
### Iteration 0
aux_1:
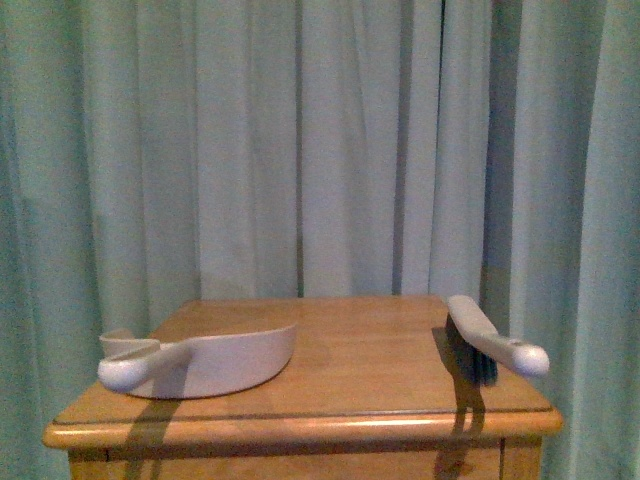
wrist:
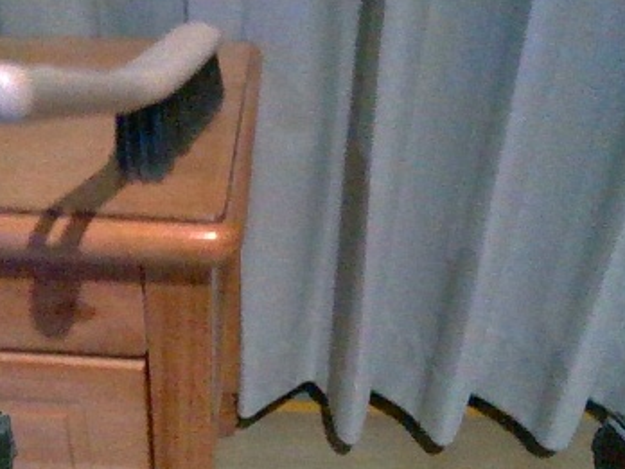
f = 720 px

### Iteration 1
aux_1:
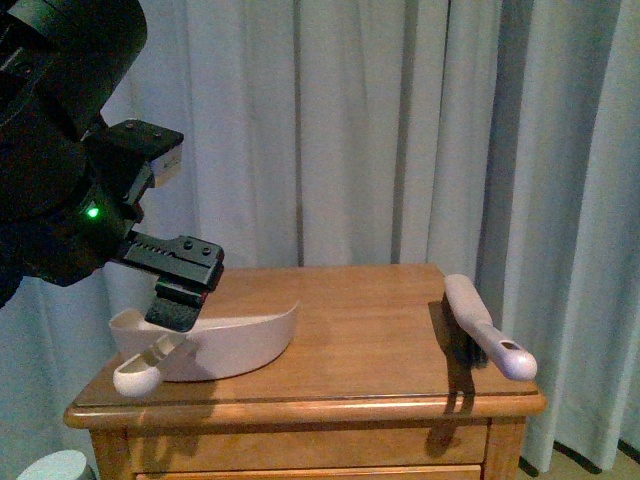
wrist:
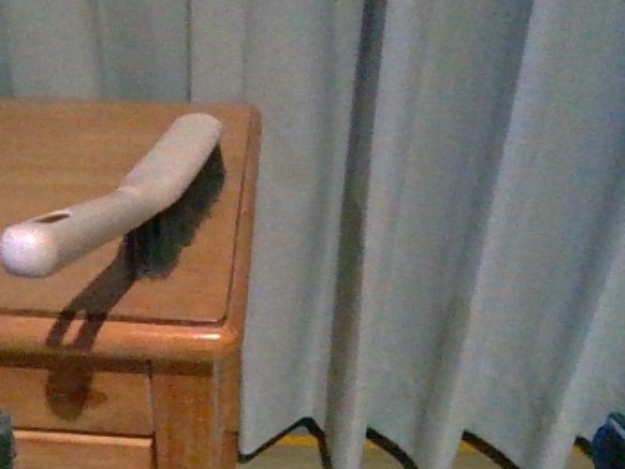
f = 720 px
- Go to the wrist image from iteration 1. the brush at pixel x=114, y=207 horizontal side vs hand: left
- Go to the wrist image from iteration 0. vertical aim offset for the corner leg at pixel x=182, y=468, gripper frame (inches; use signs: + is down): 10.7
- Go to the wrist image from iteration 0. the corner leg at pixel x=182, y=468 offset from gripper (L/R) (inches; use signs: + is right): -1.9
